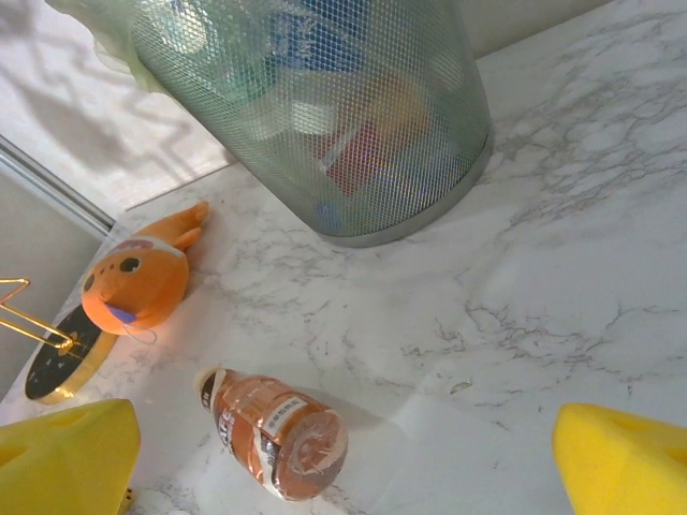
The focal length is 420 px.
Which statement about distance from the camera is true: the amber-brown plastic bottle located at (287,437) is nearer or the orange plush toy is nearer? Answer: The amber-brown plastic bottle is nearer
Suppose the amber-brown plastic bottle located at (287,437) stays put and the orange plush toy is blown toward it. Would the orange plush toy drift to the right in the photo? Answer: Yes
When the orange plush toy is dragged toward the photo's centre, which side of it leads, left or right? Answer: Right
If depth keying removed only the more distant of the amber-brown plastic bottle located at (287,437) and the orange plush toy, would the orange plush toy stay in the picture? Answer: No
